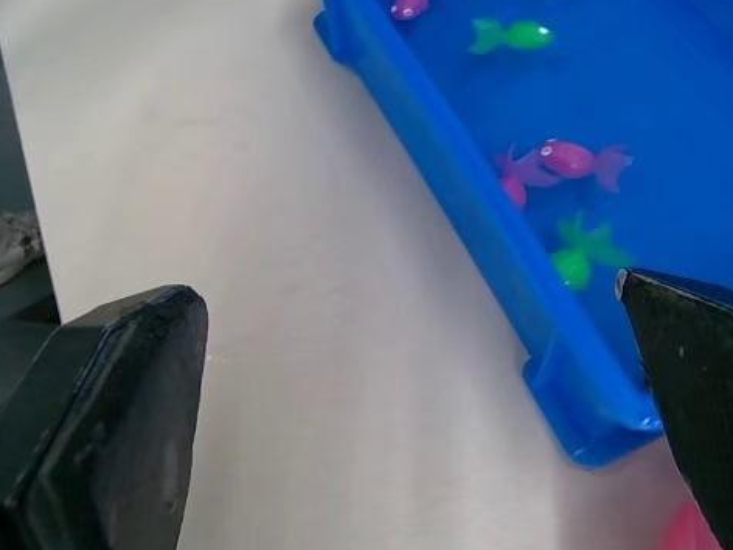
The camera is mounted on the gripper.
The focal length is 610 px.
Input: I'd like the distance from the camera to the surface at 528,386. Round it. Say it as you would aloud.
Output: twenty-five centimetres
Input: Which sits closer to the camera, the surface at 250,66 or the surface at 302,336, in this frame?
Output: the surface at 302,336
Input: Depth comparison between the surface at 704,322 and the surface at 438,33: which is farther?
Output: the surface at 438,33
